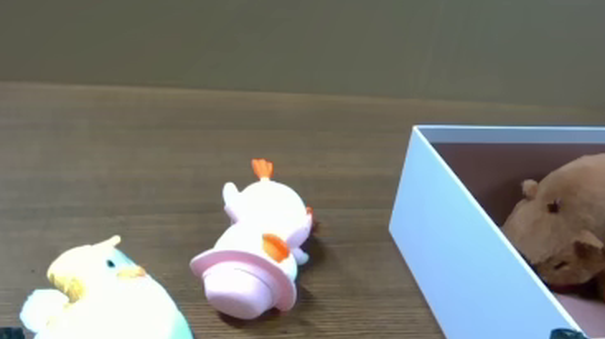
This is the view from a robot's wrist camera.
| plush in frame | yes |
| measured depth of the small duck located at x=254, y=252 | 29.8 cm |
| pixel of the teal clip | not in view |
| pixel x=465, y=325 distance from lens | 30.4 cm |
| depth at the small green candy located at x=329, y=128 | no small green candy in view |
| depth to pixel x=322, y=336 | 32.0 cm |
